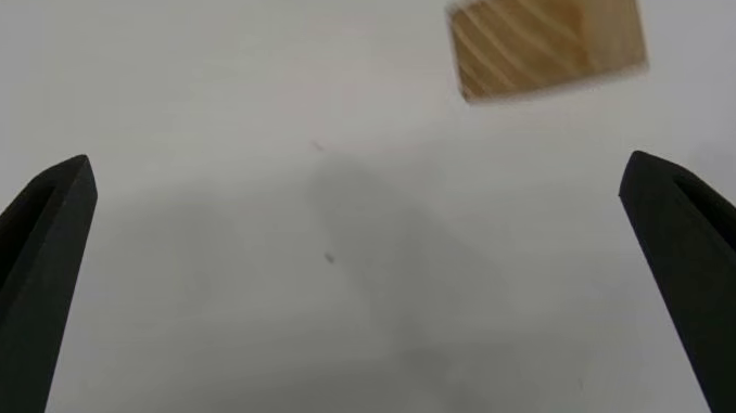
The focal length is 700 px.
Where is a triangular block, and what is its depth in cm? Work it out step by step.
Location: (547, 31)
Edges: (453, 53), (640, 8)
Size in pixels = sqrt((640 - 453)**2 + (53 - 8)**2) = 192 px
Real size ~ 4.9 cm
Distance = focal length * real size / size in pixels = 700 * 4.9 / 192 = 17.9 cm
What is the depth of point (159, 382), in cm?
18.8
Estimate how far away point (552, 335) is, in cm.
18.6
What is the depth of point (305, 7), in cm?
18.3
